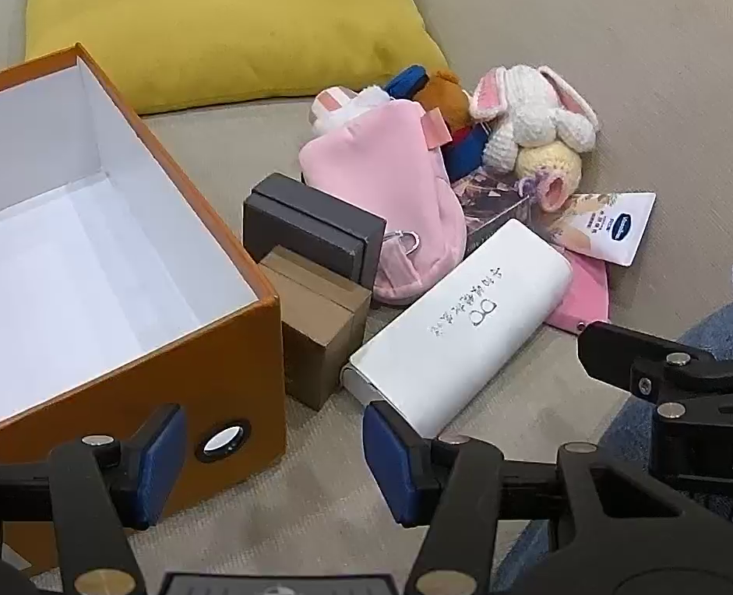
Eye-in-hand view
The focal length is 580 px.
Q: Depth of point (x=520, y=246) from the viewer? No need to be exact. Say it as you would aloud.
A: Three hundred four millimetres
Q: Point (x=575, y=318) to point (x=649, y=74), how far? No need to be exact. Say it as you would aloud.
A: One hundred eighty-nine millimetres
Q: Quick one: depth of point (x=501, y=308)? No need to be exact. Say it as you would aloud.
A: Two hundred eighty-one millimetres
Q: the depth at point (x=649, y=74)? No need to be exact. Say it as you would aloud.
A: Three hundred fifty-one millimetres
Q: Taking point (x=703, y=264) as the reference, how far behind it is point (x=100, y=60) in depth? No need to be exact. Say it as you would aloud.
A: One hundred thirty-two millimetres
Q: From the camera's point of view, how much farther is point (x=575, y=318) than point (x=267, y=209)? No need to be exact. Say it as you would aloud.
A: Sixty millimetres
